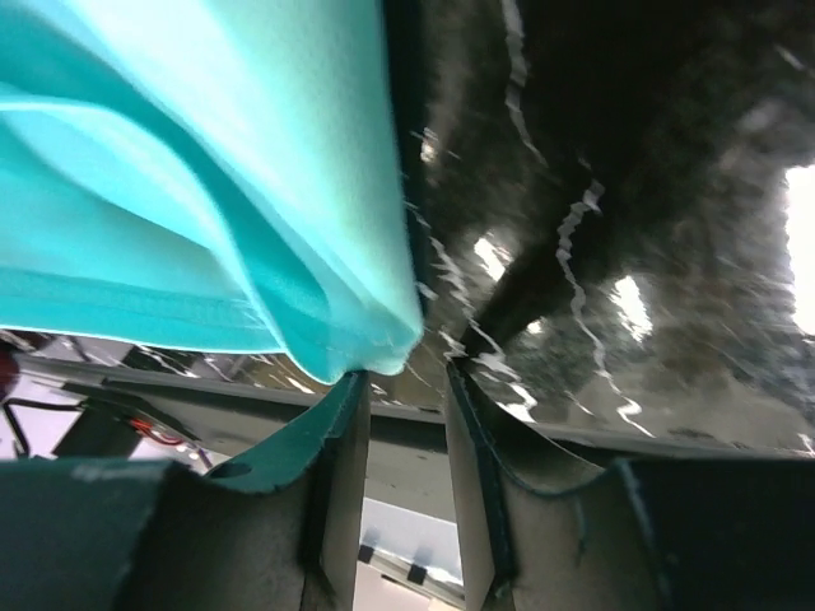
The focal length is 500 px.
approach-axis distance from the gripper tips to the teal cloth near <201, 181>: 0.006 m
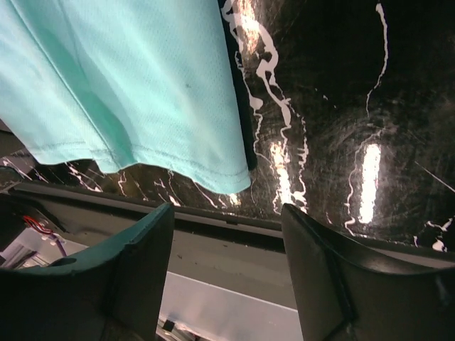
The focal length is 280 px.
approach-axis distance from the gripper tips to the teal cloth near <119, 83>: 0.057 m
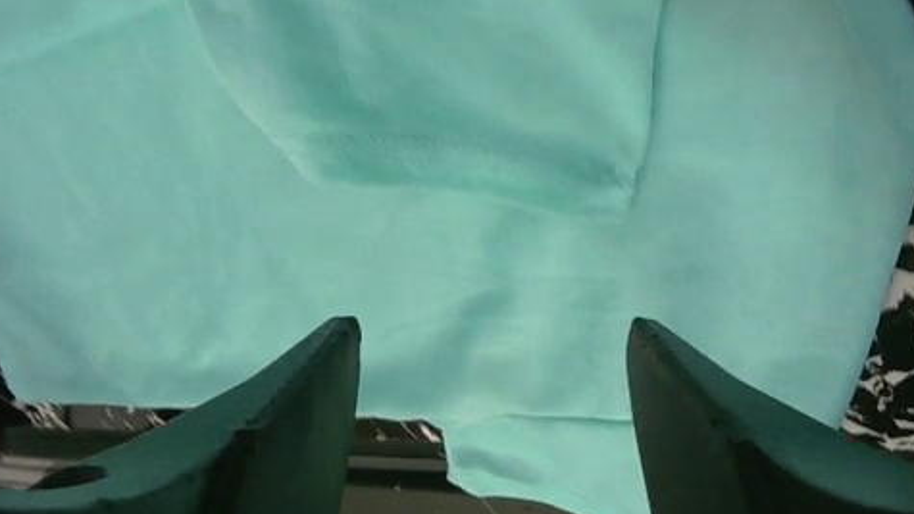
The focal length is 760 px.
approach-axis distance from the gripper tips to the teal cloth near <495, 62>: 0.111 m
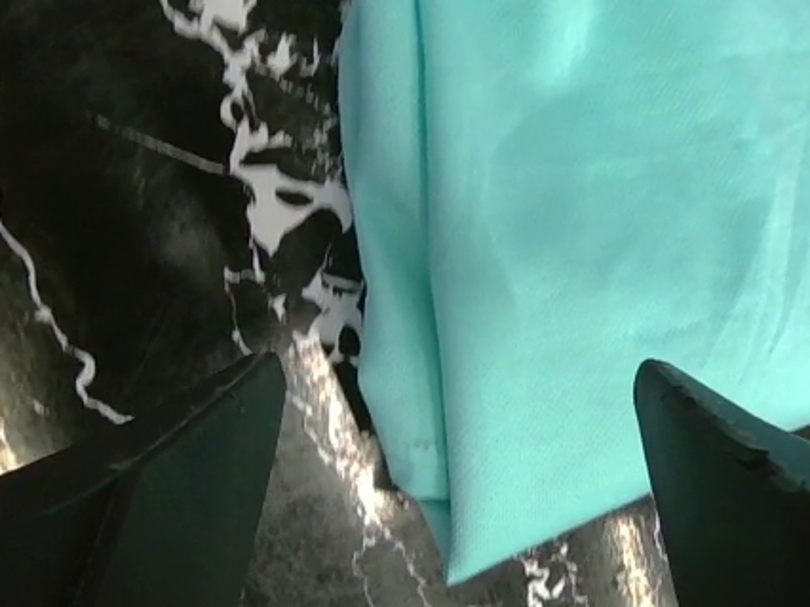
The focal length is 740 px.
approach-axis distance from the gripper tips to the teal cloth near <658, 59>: 0.098 m
